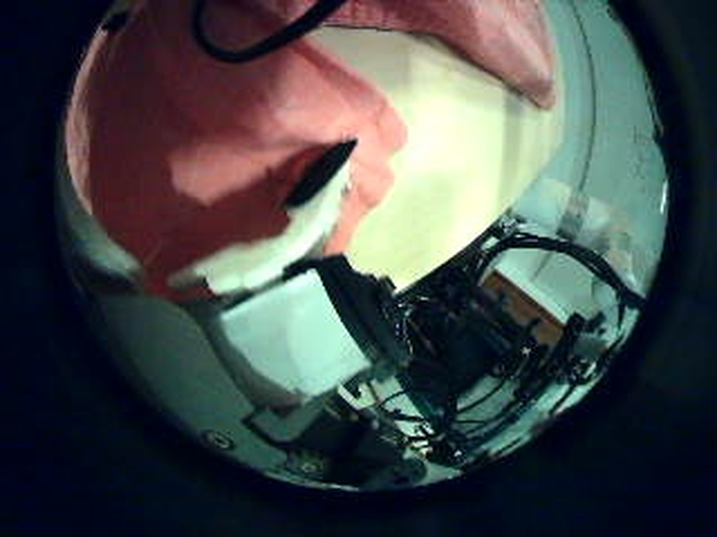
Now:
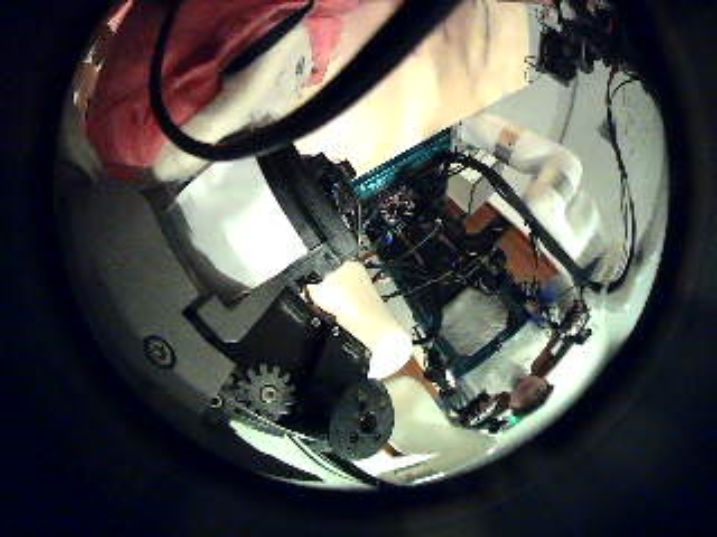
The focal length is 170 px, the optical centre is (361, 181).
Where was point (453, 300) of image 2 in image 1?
[468, 389]
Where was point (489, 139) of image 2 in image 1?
[554, 211]
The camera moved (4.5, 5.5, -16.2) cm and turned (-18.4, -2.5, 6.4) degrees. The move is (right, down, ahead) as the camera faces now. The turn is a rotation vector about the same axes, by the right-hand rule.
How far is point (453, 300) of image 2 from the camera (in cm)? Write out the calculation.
In image 1: (468, 389)
Lens distortion: too large to triangulate
Depth by eye: about 52.3 cm
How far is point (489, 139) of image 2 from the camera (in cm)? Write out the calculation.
In image 1: (554, 211)
Lens distortion: too large to triangulate
Depth by eye: about 32.6 cm
